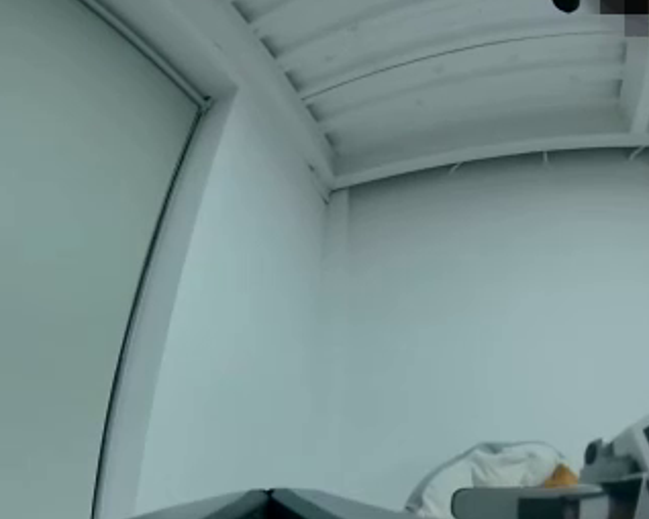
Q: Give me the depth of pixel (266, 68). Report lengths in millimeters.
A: 1605
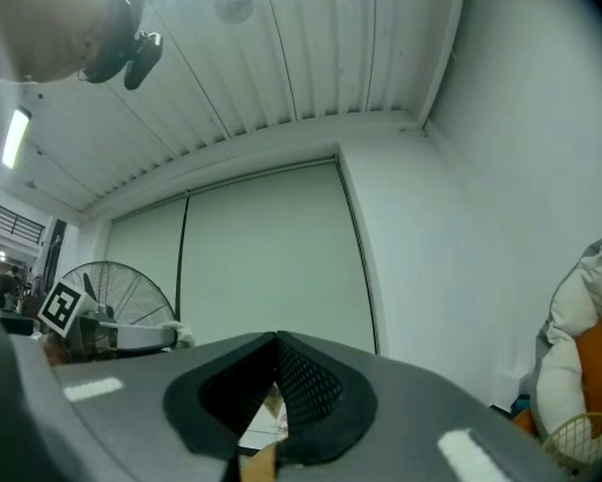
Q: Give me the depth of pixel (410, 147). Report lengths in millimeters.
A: 1533
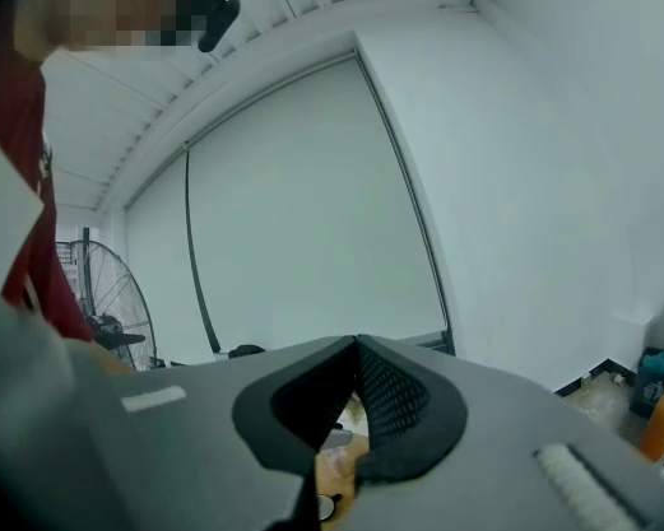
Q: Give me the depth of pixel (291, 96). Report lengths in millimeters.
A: 1143
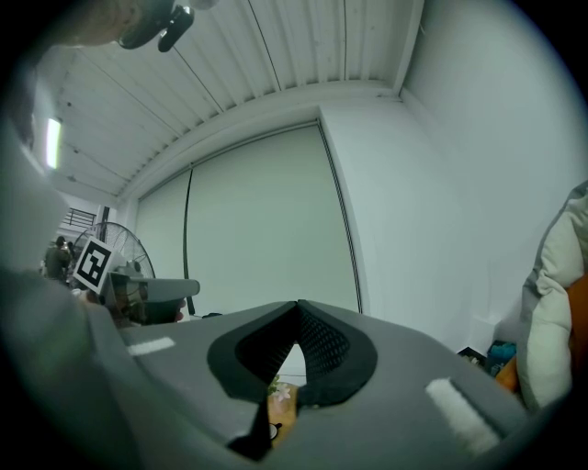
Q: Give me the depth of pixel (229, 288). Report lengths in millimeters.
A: 1184
